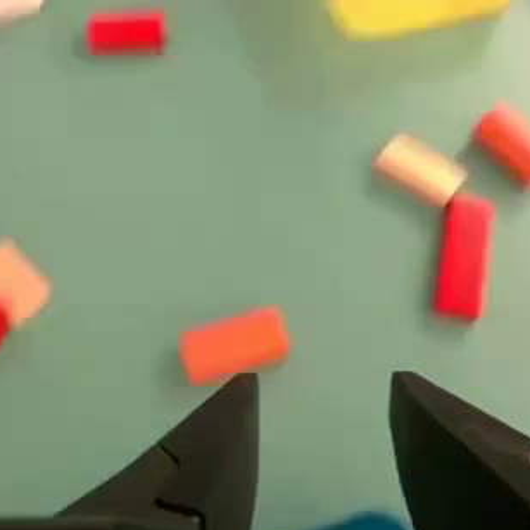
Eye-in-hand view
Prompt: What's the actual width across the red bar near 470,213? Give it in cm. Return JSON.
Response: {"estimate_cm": 3.3}

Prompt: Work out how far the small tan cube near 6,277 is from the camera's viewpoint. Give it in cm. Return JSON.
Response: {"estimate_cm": 33.8}

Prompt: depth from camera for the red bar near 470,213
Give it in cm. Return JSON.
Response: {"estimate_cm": 39.6}

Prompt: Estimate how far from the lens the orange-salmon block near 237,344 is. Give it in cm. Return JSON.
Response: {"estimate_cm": 34.0}

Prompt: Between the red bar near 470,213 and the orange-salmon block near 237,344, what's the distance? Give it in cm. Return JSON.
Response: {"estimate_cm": 19.1}

